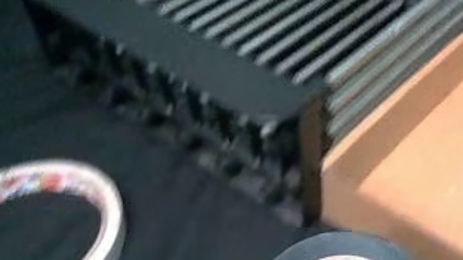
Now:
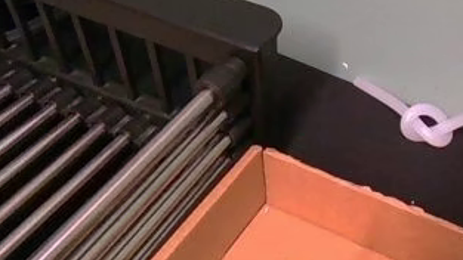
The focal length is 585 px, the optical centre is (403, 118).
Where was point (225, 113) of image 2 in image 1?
out of view
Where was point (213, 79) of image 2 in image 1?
out of view
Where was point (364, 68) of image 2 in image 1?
out of view
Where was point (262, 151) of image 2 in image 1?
out of view
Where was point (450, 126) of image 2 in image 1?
out of view
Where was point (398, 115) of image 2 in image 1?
out of view
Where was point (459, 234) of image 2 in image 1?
out of view
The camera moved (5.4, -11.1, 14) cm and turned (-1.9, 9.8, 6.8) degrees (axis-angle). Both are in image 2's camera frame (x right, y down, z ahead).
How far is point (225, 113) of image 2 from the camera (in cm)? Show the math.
Match in image 1: out of view, so can't triangulate
Estimated depth: about 25.7 cm
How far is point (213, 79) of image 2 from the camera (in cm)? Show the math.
Match in image 1: out of view, so can't triangulate
Estimated depth: about 24.1 cm
